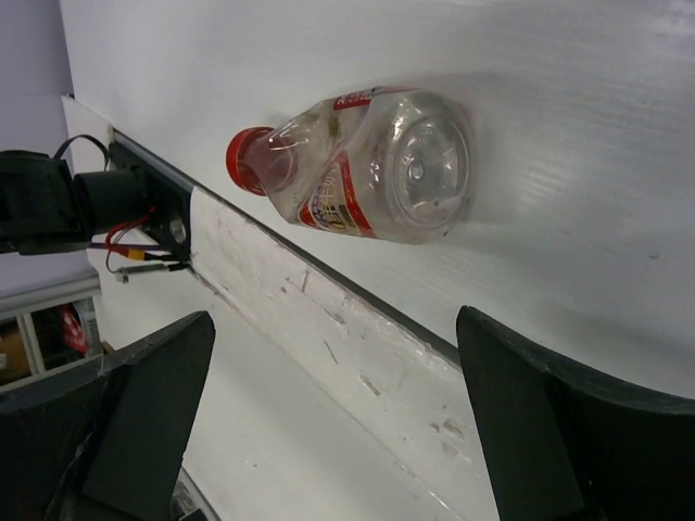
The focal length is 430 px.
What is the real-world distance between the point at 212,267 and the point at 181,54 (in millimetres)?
178

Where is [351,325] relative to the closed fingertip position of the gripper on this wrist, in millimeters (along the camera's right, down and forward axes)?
(6, 18, 114)

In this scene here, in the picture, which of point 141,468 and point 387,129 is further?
point 387,129

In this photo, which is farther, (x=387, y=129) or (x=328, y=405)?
(x=328, y=405)

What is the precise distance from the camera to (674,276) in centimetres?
13.5

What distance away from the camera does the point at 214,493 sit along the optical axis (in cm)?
58.2

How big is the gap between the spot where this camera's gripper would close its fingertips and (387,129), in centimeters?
7.0

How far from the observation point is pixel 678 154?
0.416ft

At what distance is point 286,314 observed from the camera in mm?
317

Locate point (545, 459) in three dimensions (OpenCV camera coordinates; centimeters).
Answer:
(3.8, 3.8, 8.3)

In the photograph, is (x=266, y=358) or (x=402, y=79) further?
(x=266, y=358)

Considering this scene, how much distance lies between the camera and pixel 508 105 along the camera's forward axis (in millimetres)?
160

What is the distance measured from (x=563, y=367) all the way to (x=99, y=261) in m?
0.764

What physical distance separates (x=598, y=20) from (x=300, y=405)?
304 mm

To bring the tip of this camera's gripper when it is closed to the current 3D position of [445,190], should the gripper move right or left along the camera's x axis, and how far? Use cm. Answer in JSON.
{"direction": "right", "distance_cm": 4.2}

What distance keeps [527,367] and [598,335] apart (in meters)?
0.085

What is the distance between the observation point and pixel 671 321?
0.139 metres

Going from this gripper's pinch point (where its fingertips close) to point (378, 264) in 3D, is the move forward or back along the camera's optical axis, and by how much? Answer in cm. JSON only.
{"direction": "forward", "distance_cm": 8.5}

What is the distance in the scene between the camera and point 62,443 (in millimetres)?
72

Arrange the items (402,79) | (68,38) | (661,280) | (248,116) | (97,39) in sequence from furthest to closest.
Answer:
(68,38) → (97,39) → (248,116) → (402,79) → (661,280)

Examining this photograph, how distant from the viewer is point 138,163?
445 millimetres

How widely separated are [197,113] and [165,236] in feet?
0.482

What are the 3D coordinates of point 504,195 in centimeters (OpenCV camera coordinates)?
(6.2, -2.7, 17.1)

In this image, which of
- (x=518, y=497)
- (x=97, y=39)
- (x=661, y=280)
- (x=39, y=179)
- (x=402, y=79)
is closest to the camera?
(x=518, y=497)

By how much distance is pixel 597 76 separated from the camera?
0.449 ft

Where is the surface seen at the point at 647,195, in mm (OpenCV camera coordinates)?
(95, -22, 135)

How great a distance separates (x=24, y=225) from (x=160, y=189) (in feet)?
0.380
